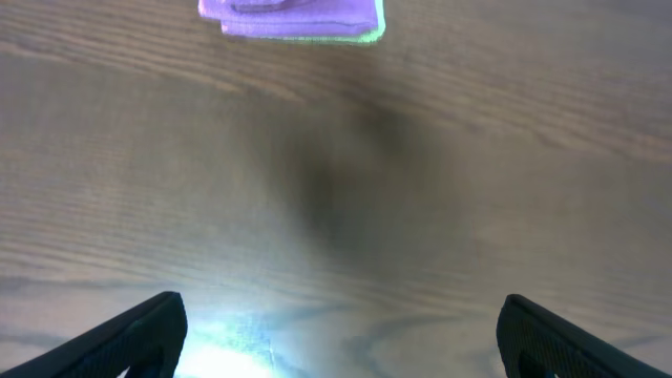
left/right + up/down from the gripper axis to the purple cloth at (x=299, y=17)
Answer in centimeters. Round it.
left: 4 centimeters; up: 8 centimeters

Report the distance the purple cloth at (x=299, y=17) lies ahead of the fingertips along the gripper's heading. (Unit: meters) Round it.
approx. 0.27 meters

